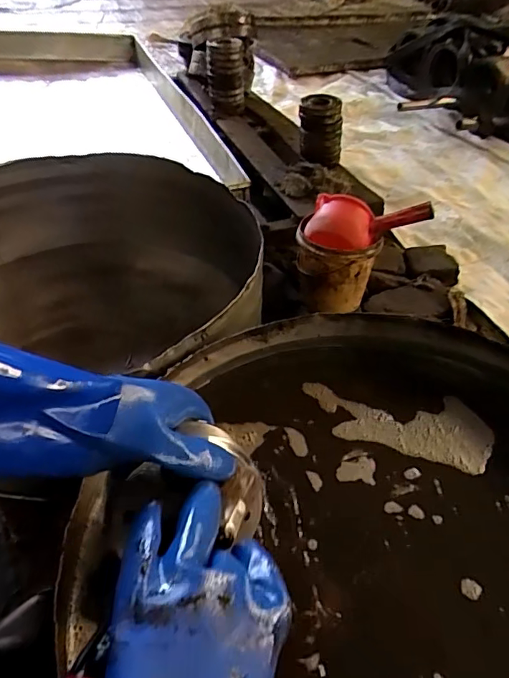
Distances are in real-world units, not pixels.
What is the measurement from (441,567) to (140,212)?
0.826 meters

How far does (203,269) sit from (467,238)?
80.7 cm

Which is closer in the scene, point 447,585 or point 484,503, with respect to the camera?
point 447,585

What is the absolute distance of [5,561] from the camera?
781 mm

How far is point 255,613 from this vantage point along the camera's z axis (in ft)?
0.937

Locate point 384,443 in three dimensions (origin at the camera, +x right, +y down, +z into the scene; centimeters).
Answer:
(14.0, 11.2, 55.0)

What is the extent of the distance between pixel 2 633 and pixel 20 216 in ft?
2.338

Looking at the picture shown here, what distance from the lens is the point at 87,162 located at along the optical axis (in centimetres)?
97.0

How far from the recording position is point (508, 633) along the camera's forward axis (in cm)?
41.6

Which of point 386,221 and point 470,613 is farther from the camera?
point 386,221

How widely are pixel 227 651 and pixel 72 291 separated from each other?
87.1 centimetres

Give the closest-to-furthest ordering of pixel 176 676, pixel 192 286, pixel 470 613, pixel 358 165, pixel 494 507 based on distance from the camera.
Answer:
pixel 176 676 → pixel 470 613 → pixel 494 507 → pixel 192 286 → pixel 358 165

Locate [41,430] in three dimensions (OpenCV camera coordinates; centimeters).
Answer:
(-14.5, 6.2, 34.8)

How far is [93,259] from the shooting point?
41.82 inches

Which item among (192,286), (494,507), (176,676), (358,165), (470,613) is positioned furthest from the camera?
(358,165)

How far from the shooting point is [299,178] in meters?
1.343

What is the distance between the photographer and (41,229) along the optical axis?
1.019 m

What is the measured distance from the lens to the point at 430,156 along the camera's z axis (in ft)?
5.771

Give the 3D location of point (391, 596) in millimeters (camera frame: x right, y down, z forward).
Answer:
(117, 220, 436)

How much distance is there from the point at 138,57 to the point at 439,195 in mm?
1375

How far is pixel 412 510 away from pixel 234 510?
8.23 inches

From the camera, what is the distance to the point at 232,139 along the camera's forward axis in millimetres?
1682

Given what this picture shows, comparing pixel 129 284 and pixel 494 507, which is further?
pixel 129 284
